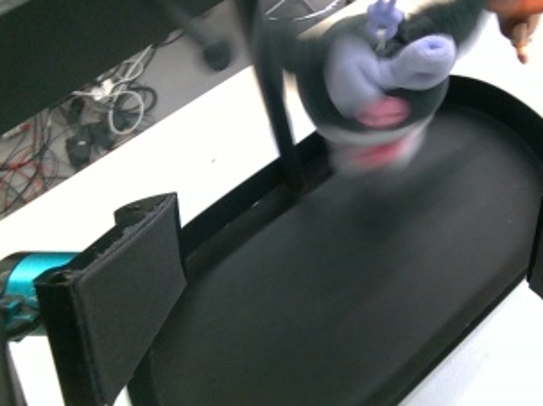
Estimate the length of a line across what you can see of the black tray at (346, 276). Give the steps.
Actual size ≈ 15.7 cm
Edges: (268, 166), (424, 374)
Size in pixels = √((424 - 268)² + (374 - 166)²) = 260 px
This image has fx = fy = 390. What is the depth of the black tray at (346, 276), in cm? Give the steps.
Distance from the camera = focal length × actual size / size in pixels = 390 × 15.7 / 260 = 23.6 cm
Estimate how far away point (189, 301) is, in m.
0.252
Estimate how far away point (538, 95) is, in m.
0.299
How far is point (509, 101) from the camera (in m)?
0.267
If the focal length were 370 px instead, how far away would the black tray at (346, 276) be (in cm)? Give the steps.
Distance from the camera = focal length × actual size / size in pixels = 370 × 15.7 / 260 = 22.3 cm
